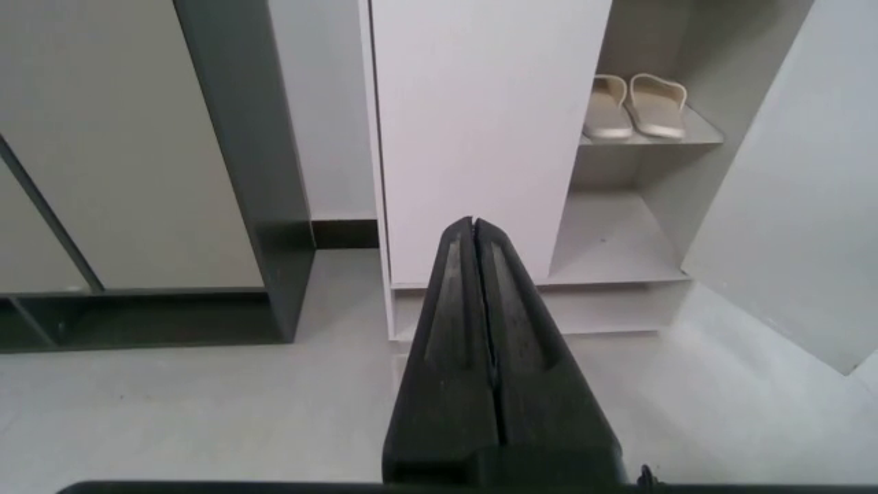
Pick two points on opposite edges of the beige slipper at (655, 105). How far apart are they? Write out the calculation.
Real size ≈ 7.3 cm
Opposite edges: (626, 102), (682, 108)
Size in the image = sqrt((682 - 626)^2 + (108 - 102)^2) = 56 px
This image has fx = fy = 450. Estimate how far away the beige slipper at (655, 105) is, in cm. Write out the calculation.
Distance = focal length * real size / size in the image = 450 * 7.3 / 56 = 58.7 cm
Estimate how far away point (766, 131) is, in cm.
49.4
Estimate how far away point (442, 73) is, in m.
0.43
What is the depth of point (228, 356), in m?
0.66
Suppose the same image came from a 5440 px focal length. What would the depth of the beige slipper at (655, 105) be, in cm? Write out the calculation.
Distance = focal length * real size / size in the image = 5440 * 7.3 / 56 = 709.1 cm
